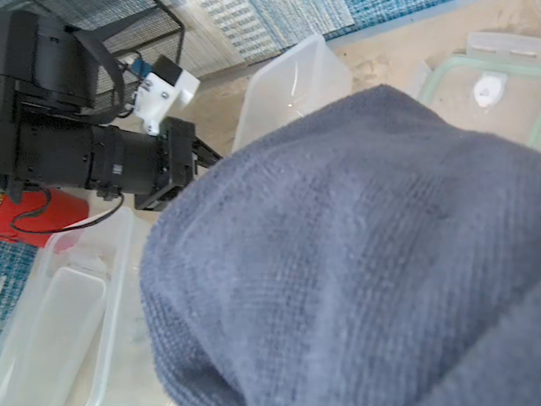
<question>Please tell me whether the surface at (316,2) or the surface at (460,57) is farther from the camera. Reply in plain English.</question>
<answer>Looks like the surface at (316,2).</answer>
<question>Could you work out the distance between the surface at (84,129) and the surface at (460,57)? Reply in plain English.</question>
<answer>Roughly 39.3 centimetres in a straight line.</answer>
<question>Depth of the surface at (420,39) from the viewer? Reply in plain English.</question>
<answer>Maybe 47.9 centimetres.</answer>
